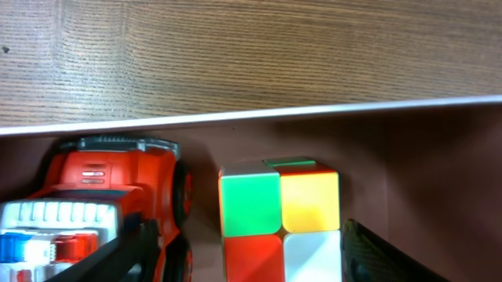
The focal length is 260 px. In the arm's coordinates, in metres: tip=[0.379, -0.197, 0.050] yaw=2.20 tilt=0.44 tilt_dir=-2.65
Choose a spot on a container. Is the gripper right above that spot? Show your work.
Container: at (403, 152)
Where the gripper would land: (248, 226)
Gap right in the picture ~ 0.096 m
Gap up in the picture ~ 0.027 m
Picture right, in the arm's axes = (cos(yaw), sin(yaw)) = (cos(2.20), sin(2.20)) = (-0.589, 0.808)
Picture up, in the arm's axes = (-sin(yaw), cos(yaw)) = (-0.808, -0.589)
Move = gap right * picture right + gap up * picture up = 0.096 * (-0.589, 0.808) + 0.027 * (-0.808, -0.589) = (-0.078, 0.062) m
Target = tip + move = (0.379, -0.197) + (-0.078, 0.062) = (0.301, -0.135) m
Distance to move = sqrt((-0.078)**2 + 0.062**2) = 0.100 m
Lined up (within 0.02 m)? 0.100 >= 0.02, so no
